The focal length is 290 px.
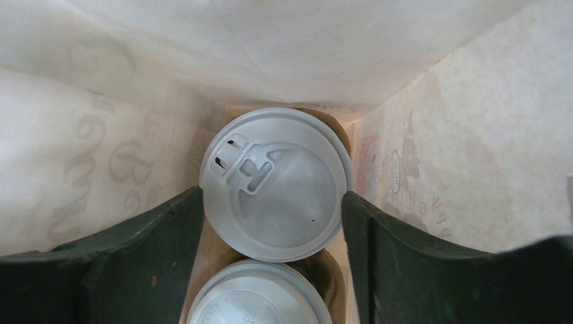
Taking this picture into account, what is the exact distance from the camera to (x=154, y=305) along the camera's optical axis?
0.095m

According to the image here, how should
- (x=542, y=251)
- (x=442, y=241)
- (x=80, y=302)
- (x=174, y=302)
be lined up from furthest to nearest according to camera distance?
1. (x=174, y=302)
2. (x=442, y=241)
3. (x=80, y=302)
4. (x=542, y=251)

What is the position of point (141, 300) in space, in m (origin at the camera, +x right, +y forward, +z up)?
(-0.043, 0.087, -0.042)

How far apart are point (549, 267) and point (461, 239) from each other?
2.68 inches

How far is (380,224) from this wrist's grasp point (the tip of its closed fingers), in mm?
66

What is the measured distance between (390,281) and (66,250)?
0.283 ft

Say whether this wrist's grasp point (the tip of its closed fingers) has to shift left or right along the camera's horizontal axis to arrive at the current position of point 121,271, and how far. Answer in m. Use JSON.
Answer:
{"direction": "left", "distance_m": 0.037}

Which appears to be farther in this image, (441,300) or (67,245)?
(67,245)

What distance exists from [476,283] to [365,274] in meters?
0.060

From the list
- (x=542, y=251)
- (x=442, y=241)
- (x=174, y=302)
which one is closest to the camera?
(x=542, y=251)

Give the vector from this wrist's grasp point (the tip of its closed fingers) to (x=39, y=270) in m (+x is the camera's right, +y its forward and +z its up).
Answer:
(-0.037, -0.098, -0.002)

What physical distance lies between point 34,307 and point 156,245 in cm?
4.3

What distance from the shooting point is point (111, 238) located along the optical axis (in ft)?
0.276

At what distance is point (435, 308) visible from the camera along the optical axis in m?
0.060

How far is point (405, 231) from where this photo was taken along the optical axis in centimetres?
9.0

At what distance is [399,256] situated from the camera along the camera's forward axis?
0.244ft

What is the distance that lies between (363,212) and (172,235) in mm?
73

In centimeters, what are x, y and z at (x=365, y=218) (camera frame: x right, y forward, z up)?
(3.0, 10.4, -2.1)

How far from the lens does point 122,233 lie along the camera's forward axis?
0.089m

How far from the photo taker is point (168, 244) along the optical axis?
0.348ft

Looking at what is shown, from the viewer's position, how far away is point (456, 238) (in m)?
0.099

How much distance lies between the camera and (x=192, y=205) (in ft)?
0.435

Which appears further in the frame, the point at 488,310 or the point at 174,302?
the point at 174,302

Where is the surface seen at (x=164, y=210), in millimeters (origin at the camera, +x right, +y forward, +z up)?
(-45, 110, -19)

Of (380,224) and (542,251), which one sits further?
(380,224)

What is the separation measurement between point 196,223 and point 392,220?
0.088m
